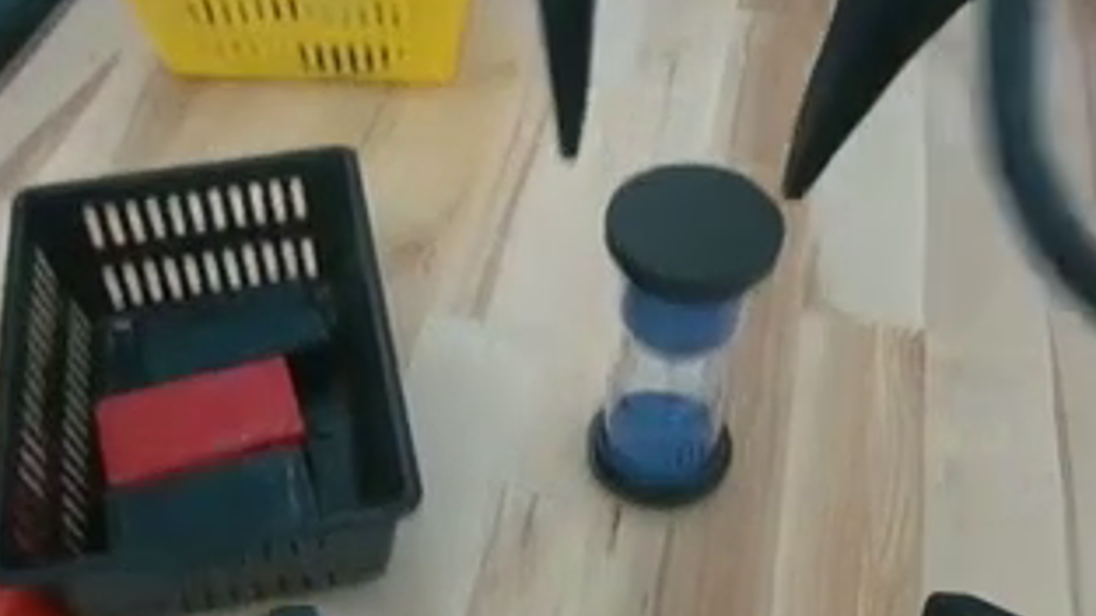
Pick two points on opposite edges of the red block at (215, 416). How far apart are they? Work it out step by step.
Actual size: about 6.1 cm
Endpoints: (102, 446), (295, 396)
Apparent size = sqrt((295 - 102)^2 + (446 - 396)^2) = 199 px
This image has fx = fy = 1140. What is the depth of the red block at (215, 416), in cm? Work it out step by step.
Depth = focal length * actual size / apparent size = 1140 * 6.1 / 199 = 34.9 cm
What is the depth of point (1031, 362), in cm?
39.5
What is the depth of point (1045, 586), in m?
0.339
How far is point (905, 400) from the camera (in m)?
0.384
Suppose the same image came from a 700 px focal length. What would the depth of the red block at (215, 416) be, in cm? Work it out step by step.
Depth = focal length * actual size / apparent size = 700 * 6.1 / 199 = 21.5 cm
